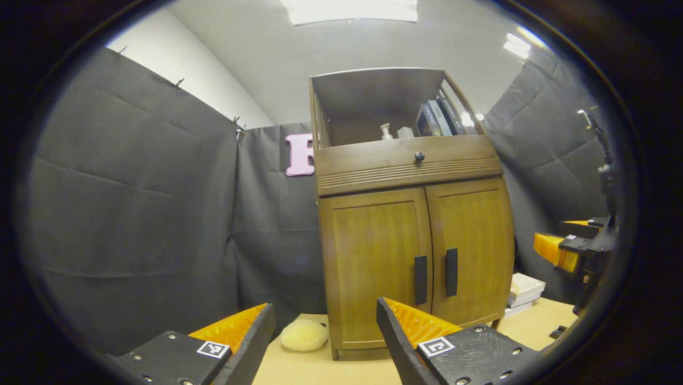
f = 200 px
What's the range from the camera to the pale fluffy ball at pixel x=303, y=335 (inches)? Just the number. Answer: 22.3
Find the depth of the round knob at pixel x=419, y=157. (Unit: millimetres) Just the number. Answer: 583
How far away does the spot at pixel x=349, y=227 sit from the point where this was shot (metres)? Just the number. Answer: 0.565
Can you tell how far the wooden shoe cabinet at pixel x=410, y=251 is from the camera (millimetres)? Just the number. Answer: 544
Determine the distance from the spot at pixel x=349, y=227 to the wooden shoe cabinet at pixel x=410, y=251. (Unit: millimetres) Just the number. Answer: 205
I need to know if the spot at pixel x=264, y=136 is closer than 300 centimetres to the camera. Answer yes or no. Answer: Yes.
